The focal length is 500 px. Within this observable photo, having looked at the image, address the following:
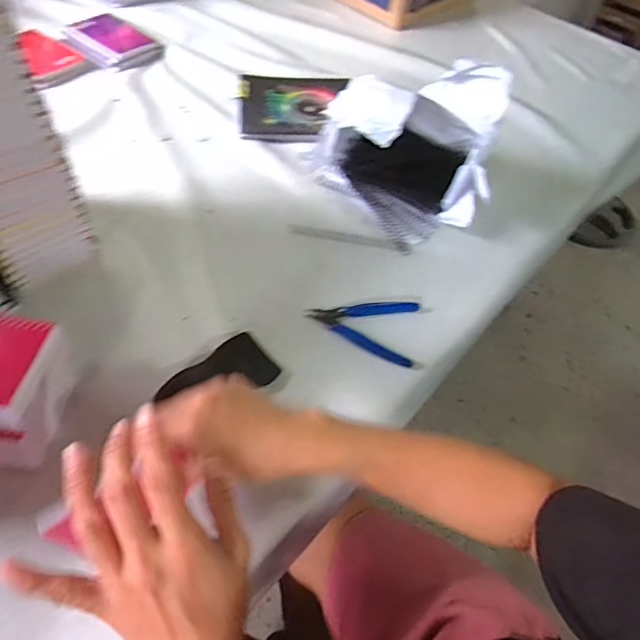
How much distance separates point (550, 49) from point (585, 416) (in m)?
0.969

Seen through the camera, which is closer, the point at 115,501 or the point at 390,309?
the point at 115,501

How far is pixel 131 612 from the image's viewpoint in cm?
27.0

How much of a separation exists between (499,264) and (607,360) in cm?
112.7

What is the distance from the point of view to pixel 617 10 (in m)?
1.881

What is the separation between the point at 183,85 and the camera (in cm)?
77.7

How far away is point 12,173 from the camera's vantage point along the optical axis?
0.439m

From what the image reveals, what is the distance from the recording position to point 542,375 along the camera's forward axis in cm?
145.2

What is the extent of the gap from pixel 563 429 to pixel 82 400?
129.8cm

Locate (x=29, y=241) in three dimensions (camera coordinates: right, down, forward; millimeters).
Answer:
(-285, -77, 494)

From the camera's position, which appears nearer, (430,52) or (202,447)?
(202,447)

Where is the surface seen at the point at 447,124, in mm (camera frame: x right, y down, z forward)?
(166, -254, 644)

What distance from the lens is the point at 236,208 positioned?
63.0 cm

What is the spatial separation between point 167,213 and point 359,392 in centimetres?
33.8

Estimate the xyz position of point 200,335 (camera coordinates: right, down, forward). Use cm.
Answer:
(-12.5, 1.7, 52.2)

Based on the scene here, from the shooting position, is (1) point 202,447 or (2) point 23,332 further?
(2) point 23,332

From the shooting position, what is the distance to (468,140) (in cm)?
62.6

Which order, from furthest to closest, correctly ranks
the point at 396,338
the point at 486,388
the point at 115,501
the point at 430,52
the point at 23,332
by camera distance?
the point at 486,388, the point at 430,52, the point at 396,338, the point at 23,332, the point at 115,501

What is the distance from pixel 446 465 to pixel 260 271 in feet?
1.058

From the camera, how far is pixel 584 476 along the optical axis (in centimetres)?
131.0

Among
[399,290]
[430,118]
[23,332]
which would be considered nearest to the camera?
[23,332]

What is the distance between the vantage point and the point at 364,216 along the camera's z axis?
24.75 inches

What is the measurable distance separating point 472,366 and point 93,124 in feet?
3.565
